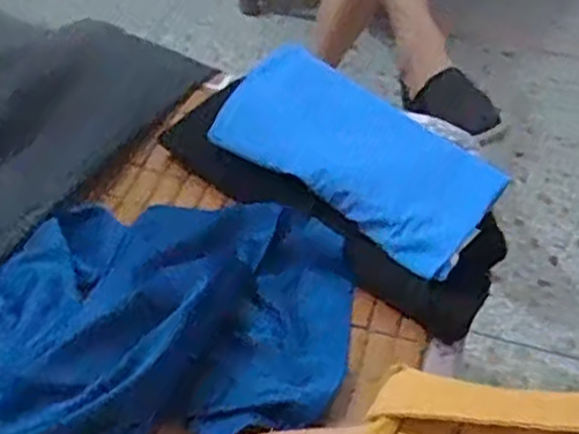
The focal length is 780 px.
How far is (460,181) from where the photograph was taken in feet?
2.156

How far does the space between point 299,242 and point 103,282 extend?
0.501ft

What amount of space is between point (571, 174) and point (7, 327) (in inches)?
45.26

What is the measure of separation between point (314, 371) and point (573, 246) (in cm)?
89.9

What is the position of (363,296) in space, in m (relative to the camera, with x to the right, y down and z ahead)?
(0.059, 0.062, 0.622)

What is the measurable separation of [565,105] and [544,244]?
396mm

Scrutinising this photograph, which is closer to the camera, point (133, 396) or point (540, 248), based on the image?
point (133, 396)

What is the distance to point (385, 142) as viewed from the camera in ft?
2.200

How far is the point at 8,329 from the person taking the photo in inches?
21.92

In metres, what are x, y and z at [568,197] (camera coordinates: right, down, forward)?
(0.514, -0.034, 1.403)

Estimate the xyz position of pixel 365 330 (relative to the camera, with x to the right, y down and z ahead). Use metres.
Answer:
(0.059, 0.086, 0.599)

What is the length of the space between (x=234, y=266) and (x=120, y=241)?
0.300 feet

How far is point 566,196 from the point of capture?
4.606 feet

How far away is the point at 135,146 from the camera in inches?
28.70

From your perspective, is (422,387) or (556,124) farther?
(556,124)

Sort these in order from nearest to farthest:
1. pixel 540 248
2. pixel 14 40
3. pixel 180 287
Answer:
pixel 180 287
pixel 14 40
pixel 540 248

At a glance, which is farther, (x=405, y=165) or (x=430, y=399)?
(x=405, y=165)

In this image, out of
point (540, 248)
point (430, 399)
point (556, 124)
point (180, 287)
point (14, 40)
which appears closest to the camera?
point (430, 399)

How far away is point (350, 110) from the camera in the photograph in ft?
2.233

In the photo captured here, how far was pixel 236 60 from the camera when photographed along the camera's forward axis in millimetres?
1727

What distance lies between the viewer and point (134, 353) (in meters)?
0.536

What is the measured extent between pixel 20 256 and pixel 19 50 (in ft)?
0.741

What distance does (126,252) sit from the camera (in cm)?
61.4
